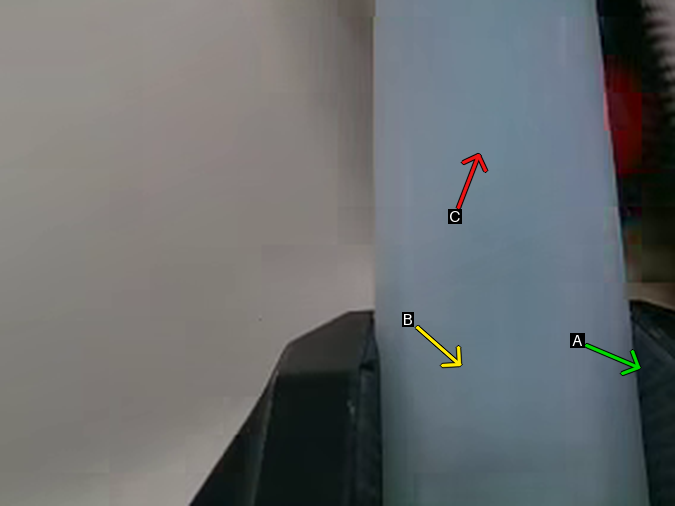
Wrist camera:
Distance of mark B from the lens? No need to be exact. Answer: 81 mm
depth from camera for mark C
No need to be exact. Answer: 88 mm
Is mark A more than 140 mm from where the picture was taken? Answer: no
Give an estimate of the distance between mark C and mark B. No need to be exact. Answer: 20 mm
